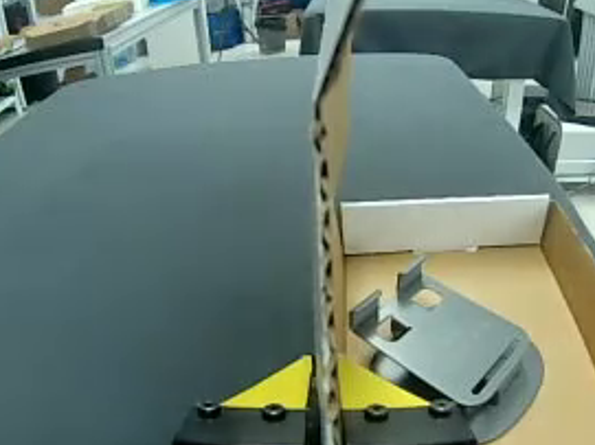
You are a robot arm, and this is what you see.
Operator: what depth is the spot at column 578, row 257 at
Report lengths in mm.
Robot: 239 mm from the camera.
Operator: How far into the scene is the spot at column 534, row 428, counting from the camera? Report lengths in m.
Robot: Looks like 0.189 m.
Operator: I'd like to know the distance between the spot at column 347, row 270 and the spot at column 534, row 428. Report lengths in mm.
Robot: I'd say 153 mm.
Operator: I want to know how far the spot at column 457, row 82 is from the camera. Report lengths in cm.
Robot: Roughly 59.4 cm.
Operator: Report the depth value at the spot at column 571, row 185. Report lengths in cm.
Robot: The depth is 166.3 cm.
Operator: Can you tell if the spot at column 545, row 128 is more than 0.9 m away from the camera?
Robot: yes
